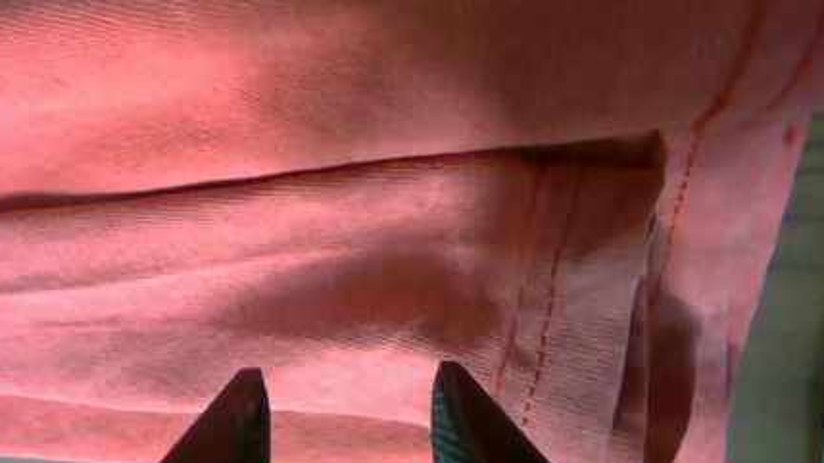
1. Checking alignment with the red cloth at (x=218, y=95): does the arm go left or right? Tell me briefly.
Left, judging by the image.
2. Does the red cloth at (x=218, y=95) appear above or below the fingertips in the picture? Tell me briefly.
The red cloth at (x=218, y=95) appears above the fingertips in the picture.
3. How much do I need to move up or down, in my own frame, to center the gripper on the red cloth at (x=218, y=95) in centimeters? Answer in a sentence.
Shift 4.3 centimeters up to line up.
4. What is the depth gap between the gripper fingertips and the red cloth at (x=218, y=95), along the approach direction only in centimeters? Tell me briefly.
Roughly 2.6 centimeters ahead of the tips.
